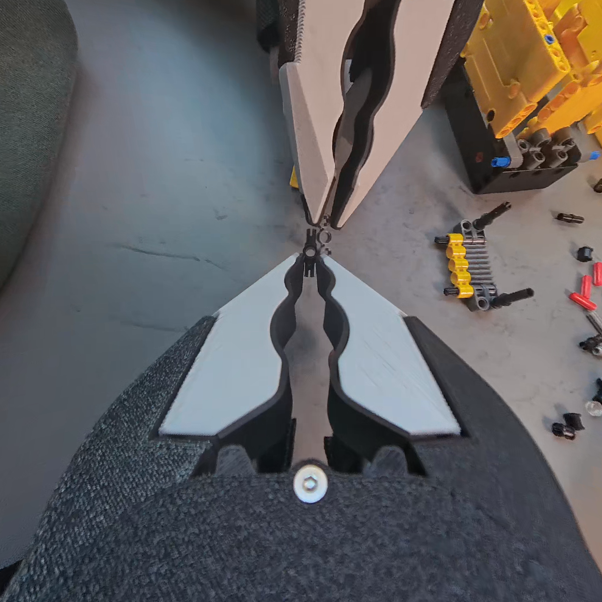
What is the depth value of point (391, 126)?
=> Around 12.9 cm
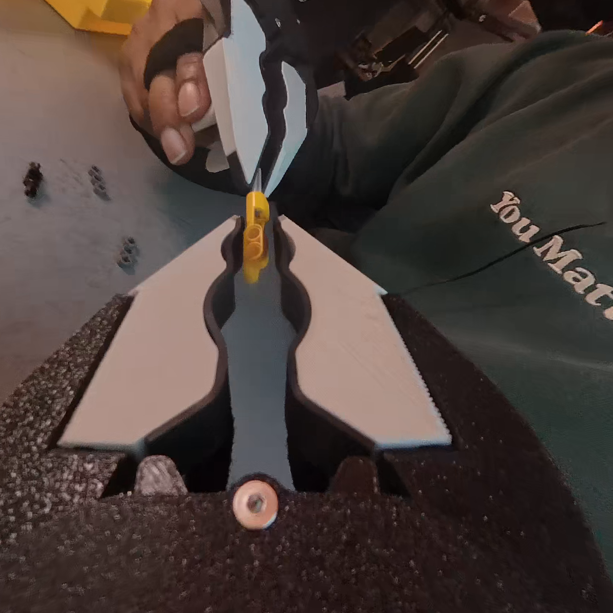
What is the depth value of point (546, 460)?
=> Around 7.0 cm
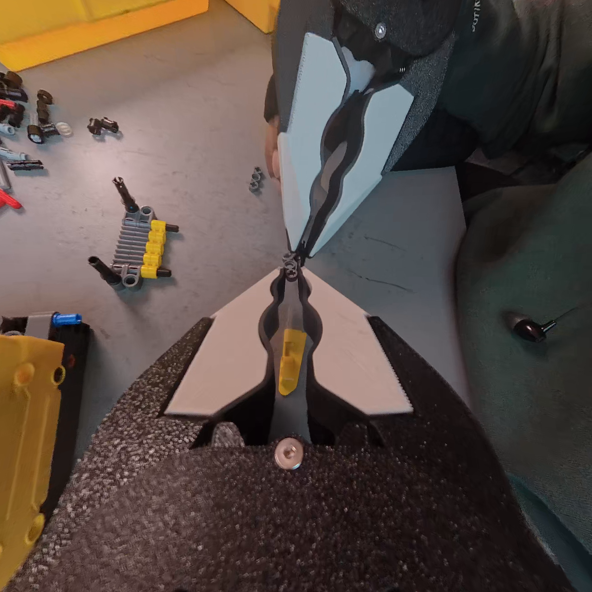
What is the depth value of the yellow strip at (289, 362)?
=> Around 15.0 cm
